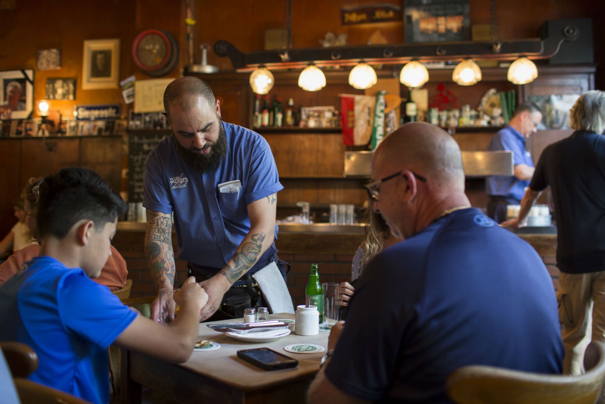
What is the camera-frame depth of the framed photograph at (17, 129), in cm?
726.2
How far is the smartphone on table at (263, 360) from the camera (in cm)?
144.3
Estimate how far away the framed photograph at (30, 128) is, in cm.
722.3
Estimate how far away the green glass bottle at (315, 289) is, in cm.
229.7
